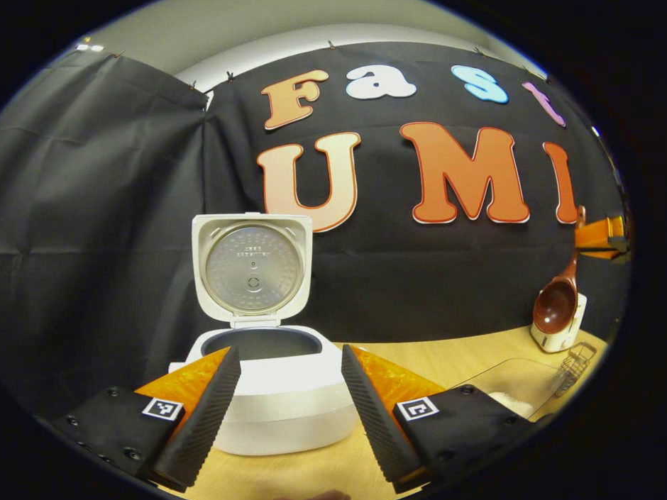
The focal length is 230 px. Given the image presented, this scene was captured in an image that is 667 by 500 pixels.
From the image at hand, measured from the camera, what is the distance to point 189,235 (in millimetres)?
723

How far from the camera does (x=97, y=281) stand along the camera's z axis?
1.199ft

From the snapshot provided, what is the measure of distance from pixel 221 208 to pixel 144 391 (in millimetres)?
864

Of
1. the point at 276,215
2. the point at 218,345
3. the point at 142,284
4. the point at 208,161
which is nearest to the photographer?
the point at 218,345

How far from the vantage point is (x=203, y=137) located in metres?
0.821

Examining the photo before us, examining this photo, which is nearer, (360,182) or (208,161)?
(360,182)

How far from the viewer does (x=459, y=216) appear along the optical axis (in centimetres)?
52.7

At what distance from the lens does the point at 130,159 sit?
0.475m

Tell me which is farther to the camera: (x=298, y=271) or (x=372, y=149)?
(x=372, y=149)

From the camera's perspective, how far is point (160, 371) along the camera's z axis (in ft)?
1.593

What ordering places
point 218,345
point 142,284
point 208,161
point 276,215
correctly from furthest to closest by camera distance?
point 208,161 > point 142,284 > point 276,215 > point 218,345

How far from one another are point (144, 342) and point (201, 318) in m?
0.241

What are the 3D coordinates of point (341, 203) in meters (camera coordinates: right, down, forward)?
(0.024, -0.140, 0.599)

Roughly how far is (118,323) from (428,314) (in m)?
0.926

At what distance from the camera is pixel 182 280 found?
65.6 centimetres

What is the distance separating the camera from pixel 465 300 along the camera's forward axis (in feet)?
1.883

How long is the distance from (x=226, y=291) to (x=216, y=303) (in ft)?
0.130

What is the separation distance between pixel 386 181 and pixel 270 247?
0.356 meters

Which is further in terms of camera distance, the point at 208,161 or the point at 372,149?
the point at 208,161

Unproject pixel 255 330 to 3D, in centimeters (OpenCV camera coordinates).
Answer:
(-15.8, 19.4, 42.6)

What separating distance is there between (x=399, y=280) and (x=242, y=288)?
1.321 feet

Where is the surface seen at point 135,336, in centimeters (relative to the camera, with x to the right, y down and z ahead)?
(-59.6, 31.3, 45.1)

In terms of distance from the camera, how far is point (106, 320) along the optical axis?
0.373 metres
